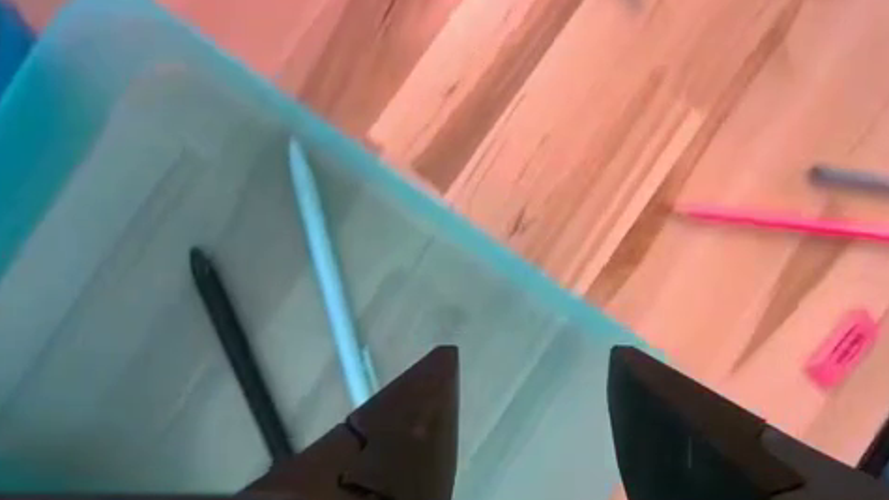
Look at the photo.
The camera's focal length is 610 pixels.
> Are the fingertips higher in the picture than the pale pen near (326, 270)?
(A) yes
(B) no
(B)
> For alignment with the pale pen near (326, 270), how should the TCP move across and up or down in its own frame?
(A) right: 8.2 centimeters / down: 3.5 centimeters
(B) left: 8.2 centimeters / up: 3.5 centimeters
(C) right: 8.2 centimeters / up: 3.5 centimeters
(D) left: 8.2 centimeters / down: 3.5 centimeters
(D)
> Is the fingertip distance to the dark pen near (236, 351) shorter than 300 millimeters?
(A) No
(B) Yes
(B)
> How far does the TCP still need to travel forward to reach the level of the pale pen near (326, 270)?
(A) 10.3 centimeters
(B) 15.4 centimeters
(B)
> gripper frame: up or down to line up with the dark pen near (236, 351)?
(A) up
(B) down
(B)
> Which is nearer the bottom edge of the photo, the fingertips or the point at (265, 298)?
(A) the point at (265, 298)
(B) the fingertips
(B)
